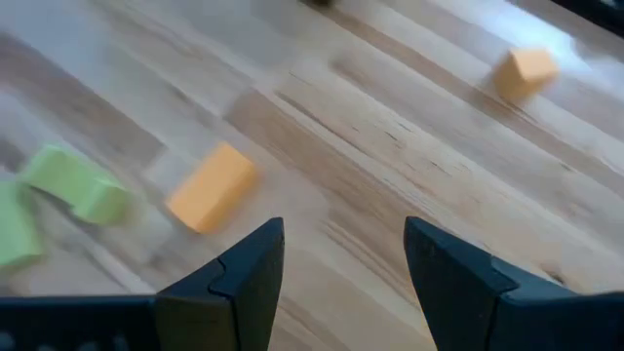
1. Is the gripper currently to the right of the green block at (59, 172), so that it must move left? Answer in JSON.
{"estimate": true}
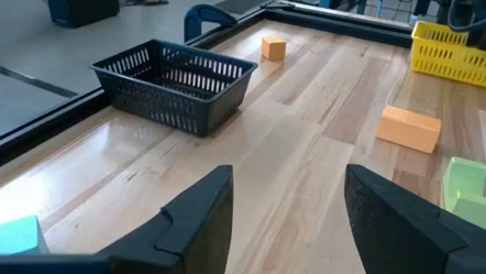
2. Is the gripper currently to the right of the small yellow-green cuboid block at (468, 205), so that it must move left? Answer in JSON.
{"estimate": false}
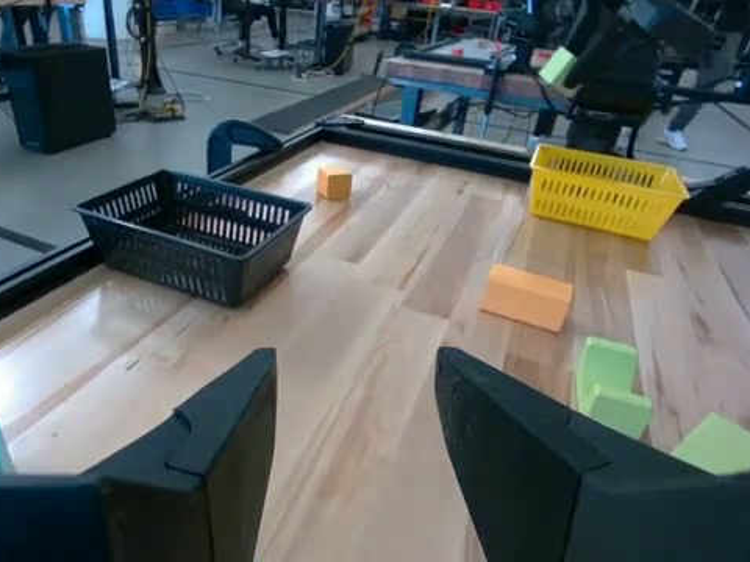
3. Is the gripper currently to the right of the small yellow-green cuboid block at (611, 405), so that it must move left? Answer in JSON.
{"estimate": false}
